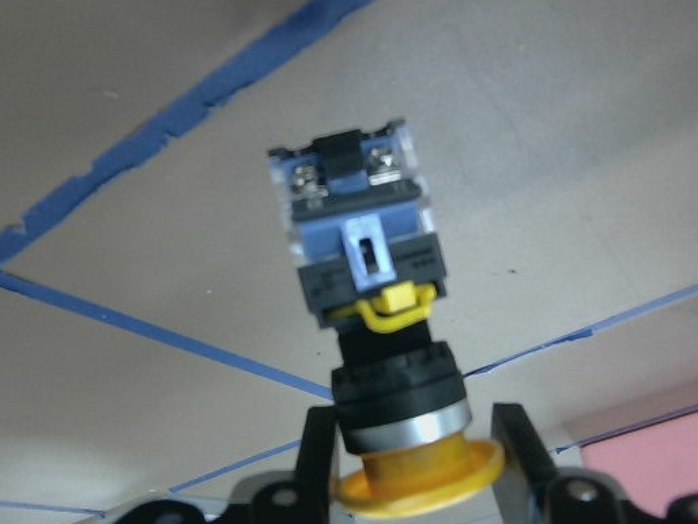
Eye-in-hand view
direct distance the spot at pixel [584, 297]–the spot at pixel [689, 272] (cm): 5.2
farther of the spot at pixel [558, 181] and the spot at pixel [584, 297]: spot at pixel [584, 297]
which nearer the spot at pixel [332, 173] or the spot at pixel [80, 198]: spot at pixel [332, 173]
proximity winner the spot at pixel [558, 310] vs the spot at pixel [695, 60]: spot at pixel [695, 60]
